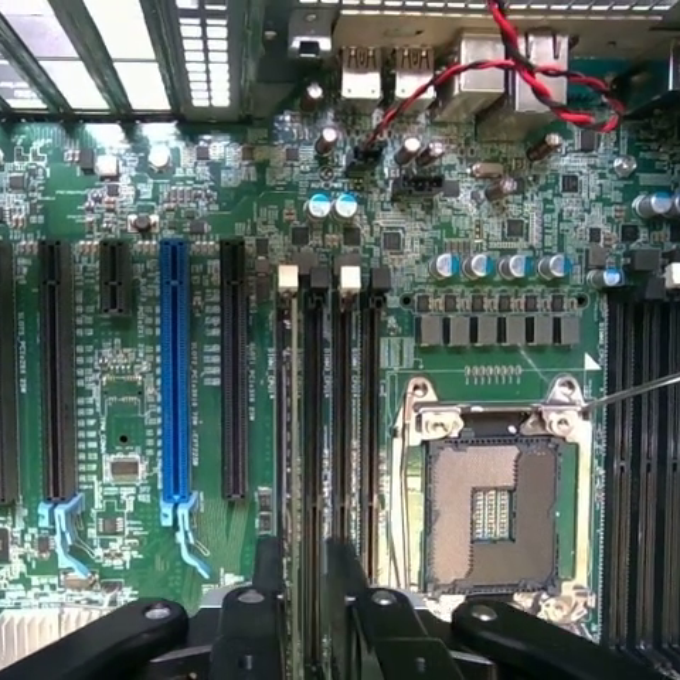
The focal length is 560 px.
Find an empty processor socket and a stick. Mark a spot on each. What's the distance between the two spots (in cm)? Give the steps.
Empty processor socket: at (495, 505), depth ≈ 20.7 cm
Stick: at (289, 427), depth ≈ 19.9 cm
Offset across the image ≈ 8.3 cm
Depth offset = 20.7 − 19.9 = 0.8 cm
Distance = √(offset across the image² + depth offset²) = √(8.3² + 0.8²) = 8.3 cm
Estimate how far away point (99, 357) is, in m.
0.198
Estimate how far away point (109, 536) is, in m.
0.201
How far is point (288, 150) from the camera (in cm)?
19.9
